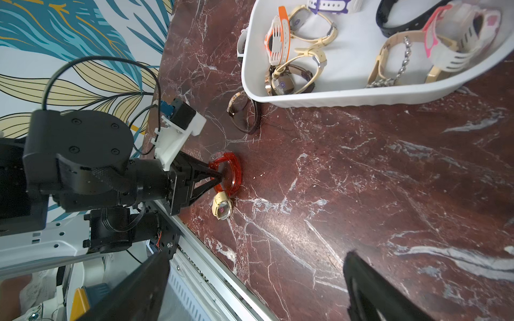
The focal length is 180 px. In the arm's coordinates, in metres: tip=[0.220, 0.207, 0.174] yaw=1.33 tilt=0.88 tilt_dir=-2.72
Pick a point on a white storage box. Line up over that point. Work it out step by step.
White storage box: at (352, 51)
Going straight down, the gripper lands at: (333, 224)
Offset right in the picture ≈ 0.042 m
Offset up in the picture ≈ 0.200 m
Picture right, in the arm's axes = (cos(yaw), sin(yaw)) = (cos(1.33), sin(1.33)) = (0.238, 0.971)
Picture up, in the arm's axes = (-sin(yaw), cos(yaw)) = (-0.971, 0.238)
Move = offset right * picture right + offset up * picture up = 0.042 * (0.238, 0.971) + 0.200 * (-0.971, 0.238) = (-0.184, 0.088) m
New position = tip + move = (0.220, 0.207) + (-0.184, 0.088) = (0.036, 0.295) m
Length of the move = sqrt((-0.184)^2 + 0.088^2) = 0.204 m
Lined up before the move (within 0.02 m)? 0.204 >= 0.02, so no
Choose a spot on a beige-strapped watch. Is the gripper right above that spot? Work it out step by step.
Beige-strapped watch: at (313, 51)
Going straight down, the gripper lands at: (333, 224)
Offset right in the picture ≈ 0.008 m (measured in the arm's xy plane; from this camera angle, the point appears left of the landing spot)
Offset up in the picture ≈ 0.183 m
Picture right, in the arm's axes = (cos(yaw), sin(yaw)) = (cos(1.33), sin(1.33)) = (0.238, 0.971)
Picture up, in the arm's axes = (-sin(yaw), cos(yaw)) = (-0.971, 0.238)
Move = offset right * picture right + offset up * picture up = 0.008 * (0.238, 0.971) + 0.183 * (-0.971, 0.238) = (-0.176, 0.051) m
New position = tip + move = (0.220, 0.207) + (-0.176, 0.051) = (0.044, 0.258) m
Length of the move = sqrt((-0.176)^2 + 0.051^2) = 0.183 m
Lined up (within 0.02 m)? 0.183 >= 0.02, so no
